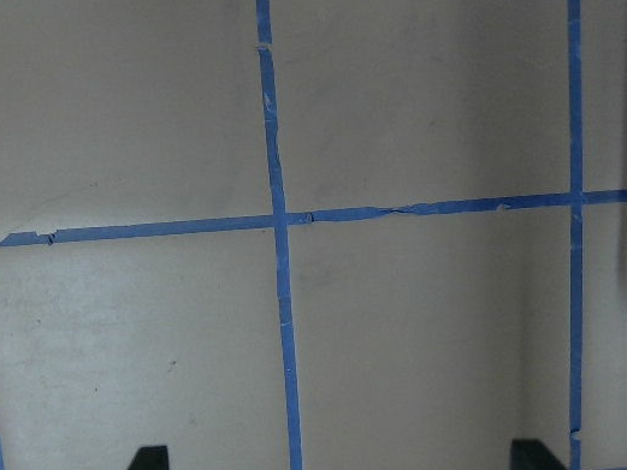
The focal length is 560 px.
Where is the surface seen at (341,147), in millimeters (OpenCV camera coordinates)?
(22, -69, 437)

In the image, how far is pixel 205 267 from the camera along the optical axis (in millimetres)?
441

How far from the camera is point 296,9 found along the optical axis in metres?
0.423

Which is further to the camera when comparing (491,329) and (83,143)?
(491,329)

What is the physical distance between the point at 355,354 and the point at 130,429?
19.7cm

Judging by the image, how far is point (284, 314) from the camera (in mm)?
449

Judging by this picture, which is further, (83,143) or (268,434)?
(268,434)

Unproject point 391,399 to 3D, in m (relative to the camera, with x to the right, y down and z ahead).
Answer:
(0.065, 0.138, 0.462)

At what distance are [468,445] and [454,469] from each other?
0.080 feet

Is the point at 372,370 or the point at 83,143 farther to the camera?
the point at 372,370

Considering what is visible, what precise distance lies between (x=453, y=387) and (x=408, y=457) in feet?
0.233

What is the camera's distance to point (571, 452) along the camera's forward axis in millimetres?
476

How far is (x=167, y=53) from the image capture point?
421 millimetres

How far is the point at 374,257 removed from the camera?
448 mm

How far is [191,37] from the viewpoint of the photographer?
0.421 metres

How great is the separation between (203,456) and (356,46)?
1.159 ft

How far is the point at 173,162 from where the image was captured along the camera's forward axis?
43.1 centimetres

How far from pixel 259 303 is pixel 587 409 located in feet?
0.960

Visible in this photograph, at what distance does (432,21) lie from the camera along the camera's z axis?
43.0 centimetres

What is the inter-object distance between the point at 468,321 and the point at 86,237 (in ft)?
1.033

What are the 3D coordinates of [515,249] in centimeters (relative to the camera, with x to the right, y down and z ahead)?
(16.3, 1.2, 45.4)
